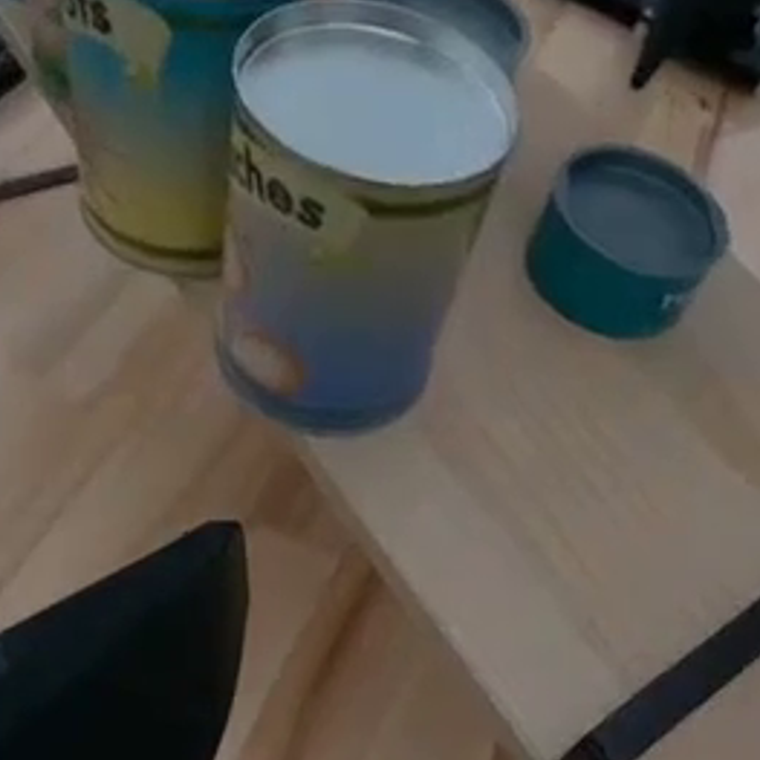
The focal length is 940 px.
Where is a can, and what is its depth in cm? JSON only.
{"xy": [371, 93], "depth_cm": 22.0}
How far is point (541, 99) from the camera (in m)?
0.408
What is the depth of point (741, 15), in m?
0.737
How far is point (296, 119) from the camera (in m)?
0.205
